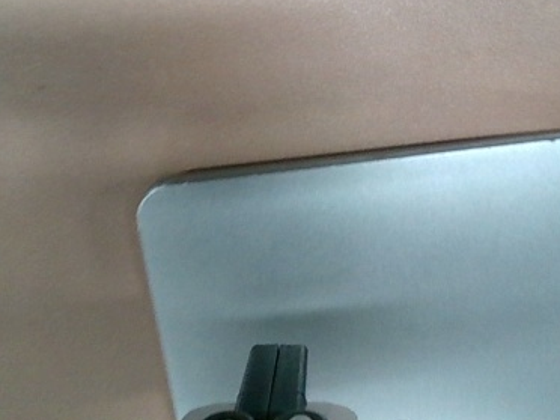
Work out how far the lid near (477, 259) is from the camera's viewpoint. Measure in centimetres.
18.0 cm
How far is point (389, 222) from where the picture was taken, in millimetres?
174 mm
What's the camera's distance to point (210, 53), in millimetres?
156 mm
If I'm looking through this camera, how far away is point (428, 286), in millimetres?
183 mm
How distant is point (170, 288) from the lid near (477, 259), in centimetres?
9.4 cm
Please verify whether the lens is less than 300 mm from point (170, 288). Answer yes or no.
yes
